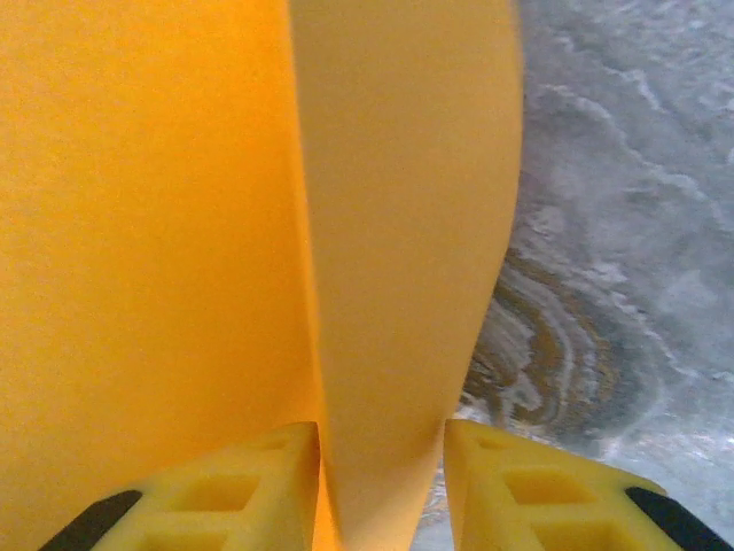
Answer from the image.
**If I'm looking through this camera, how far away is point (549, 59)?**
approximately 8.3 centimeters

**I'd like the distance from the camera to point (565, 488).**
approximately 6.8 centimeters

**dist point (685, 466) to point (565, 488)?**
approximately 4.3 centimeters

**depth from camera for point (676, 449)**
approximately 9.2 centimeters

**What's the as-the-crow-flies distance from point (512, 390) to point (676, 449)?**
approximately 3.4 centimeters

